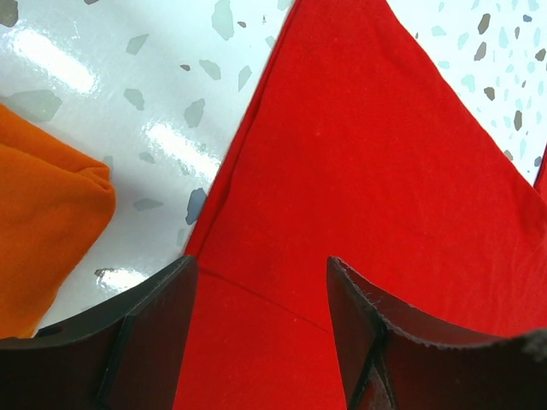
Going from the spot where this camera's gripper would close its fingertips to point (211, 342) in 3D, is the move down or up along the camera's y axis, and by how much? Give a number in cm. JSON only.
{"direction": "down", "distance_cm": 6.2}

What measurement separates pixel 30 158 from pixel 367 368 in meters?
0.135

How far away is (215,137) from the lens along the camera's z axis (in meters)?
0.191

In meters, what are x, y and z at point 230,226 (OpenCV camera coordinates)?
(-0.030, 0.012, 0.203)

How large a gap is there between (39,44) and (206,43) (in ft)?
0.250

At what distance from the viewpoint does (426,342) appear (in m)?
0.056

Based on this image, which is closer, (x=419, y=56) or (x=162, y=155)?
(x=162, y=155)

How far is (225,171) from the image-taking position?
19.7 cm

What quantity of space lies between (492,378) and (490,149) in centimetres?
34.2

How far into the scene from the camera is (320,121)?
22.2 centimetres

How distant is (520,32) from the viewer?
316mm

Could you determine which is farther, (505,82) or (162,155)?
(505,82)

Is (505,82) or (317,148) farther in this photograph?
(505,82)

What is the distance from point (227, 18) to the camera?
0.182 meters

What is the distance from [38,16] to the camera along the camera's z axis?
14.3 centimetres

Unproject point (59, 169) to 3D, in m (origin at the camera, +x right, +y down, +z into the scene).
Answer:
(-0.085, -0.015, 0.128)

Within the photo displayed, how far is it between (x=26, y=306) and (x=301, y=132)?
168 mm

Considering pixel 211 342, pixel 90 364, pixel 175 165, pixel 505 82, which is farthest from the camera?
pixel 505 82

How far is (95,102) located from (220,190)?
0.078 metres

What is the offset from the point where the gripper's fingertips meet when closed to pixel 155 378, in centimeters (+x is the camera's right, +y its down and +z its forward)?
(-2.8, 2.6, -5.2)

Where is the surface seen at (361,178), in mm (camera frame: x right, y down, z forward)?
(61, -22, 249)

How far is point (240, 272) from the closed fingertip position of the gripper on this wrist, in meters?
0.069

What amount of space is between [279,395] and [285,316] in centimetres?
6.4

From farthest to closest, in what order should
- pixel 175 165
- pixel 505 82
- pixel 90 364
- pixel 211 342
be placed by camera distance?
pixel 505 82, pixel 211 342, pixel 175 165, pixel 90 364

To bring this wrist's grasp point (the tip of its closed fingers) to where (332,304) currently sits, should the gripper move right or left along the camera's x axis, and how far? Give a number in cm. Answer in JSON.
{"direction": "right", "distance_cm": 3.0}

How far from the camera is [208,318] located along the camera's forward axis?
207mm

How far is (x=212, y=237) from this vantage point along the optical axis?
0.199 m
